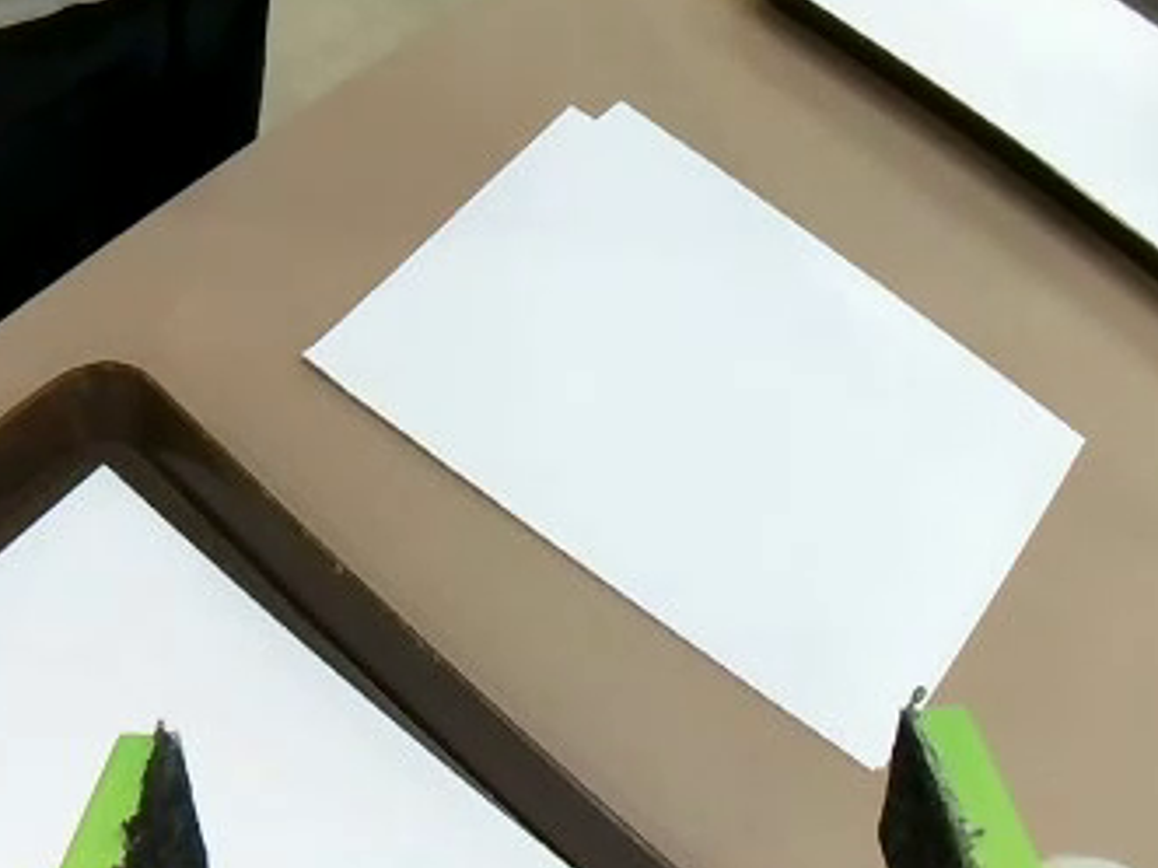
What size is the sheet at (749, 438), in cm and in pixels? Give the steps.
Actual span ≈ 30.1 cm
Edge pixels: (453, 221), (981, 608)
Span in pixels = √((981 − 453)² + (608 − 221)²) = 655 px
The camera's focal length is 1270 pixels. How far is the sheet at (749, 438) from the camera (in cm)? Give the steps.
Depth = focal length × actual span ÷ span in pixels = 1270 × 30.1 ÷ 655 = 58.4 cm
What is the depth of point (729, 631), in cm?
50.3
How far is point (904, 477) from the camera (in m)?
0.56
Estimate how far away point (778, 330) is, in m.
0.59
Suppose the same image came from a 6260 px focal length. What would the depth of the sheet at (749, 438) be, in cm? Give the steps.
Depth = focal length × actual span ÷ span in pixels = 6260 × 30.1 ÷ 655 = 287.7 cm
